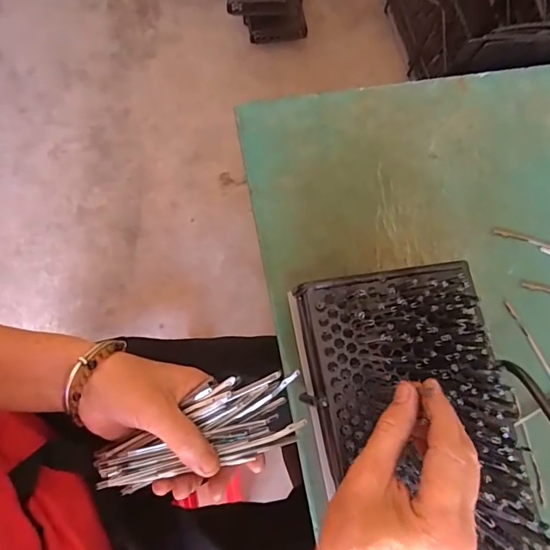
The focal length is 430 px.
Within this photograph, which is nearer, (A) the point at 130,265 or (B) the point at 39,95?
(A) the point at 130,265

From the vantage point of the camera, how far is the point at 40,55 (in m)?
1.175

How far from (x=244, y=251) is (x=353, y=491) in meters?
0.840

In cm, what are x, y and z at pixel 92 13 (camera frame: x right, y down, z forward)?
(-50.3, -72.0, 119.9)

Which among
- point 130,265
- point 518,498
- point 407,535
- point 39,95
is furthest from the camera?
point 39,95

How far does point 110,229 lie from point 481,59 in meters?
0.858

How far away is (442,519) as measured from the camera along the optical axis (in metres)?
0.215

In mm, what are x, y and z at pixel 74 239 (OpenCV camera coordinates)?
(-488, -88, 1060)

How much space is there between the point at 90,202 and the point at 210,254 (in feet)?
1.060

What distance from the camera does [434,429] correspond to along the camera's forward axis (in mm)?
241

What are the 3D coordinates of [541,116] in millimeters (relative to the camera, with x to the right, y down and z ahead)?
(307, -182, 501)

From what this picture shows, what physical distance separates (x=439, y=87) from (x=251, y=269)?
2.050 feet

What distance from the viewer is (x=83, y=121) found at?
1.144 metres

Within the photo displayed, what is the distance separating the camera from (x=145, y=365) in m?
0.320

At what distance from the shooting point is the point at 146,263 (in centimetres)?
104.3

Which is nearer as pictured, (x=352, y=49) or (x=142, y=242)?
(x=142, y=242)

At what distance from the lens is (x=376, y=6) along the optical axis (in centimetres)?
127.3

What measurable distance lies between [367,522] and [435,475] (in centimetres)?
4.4

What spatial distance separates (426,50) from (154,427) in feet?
3.857

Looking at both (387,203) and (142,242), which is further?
(142,242)

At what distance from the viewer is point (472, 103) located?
501 mm

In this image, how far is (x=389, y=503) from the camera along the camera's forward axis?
0.766 ft

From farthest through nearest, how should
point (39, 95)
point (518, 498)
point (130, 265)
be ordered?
point (39, 95) > point (130, 265) > point (518, 498)
